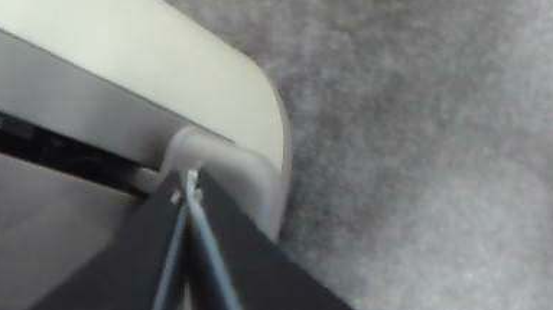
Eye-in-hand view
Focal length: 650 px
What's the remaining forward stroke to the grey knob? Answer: 3.2 centimeters
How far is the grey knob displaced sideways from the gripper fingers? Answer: right 0.8 centimeters
